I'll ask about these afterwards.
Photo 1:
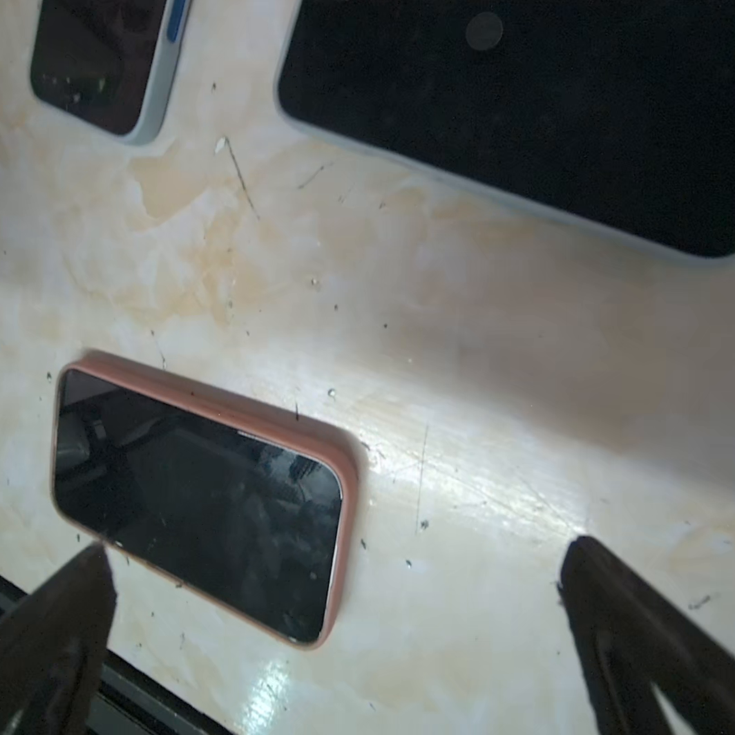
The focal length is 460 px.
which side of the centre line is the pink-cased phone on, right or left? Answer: left
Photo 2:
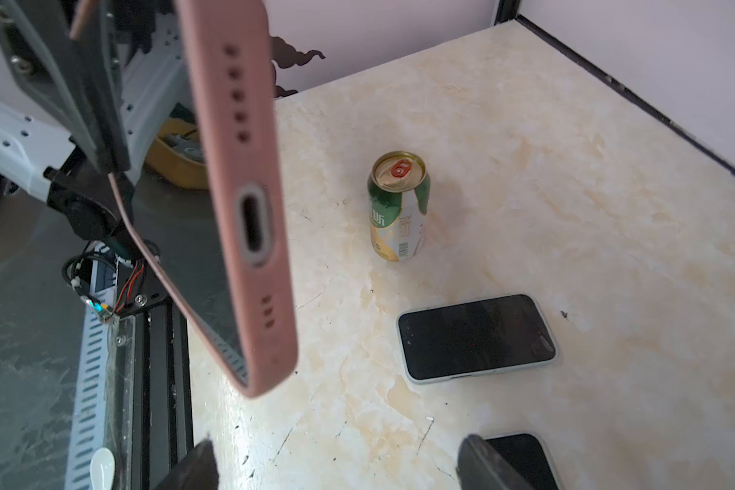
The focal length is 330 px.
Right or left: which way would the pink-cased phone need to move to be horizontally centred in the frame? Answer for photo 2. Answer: right
